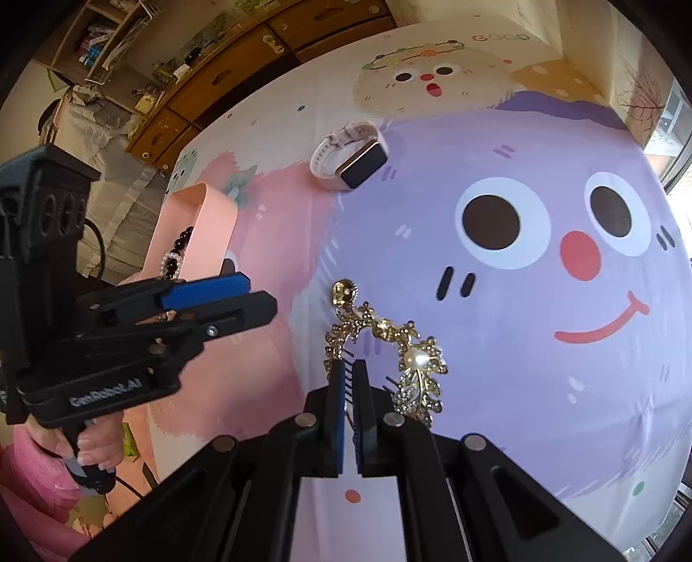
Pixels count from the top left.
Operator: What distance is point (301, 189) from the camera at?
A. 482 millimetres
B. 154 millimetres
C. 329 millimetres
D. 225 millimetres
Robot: D.
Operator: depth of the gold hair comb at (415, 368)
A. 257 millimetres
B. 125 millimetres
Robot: B.
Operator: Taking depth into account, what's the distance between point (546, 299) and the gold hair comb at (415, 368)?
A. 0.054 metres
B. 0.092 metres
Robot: B.
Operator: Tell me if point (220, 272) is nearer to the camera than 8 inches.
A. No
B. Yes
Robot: A.
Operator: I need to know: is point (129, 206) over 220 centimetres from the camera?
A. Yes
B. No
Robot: B.
